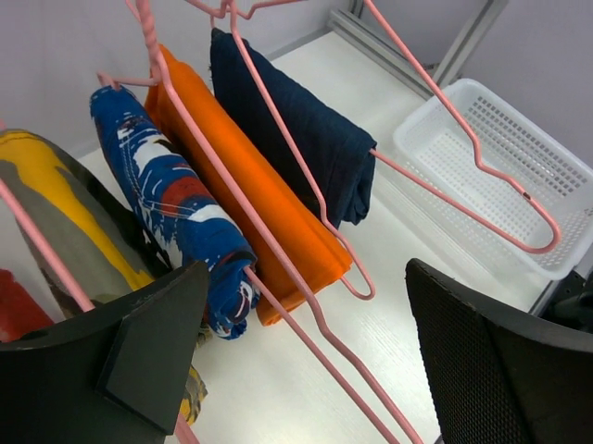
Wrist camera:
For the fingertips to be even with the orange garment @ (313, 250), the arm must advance 9 cm.
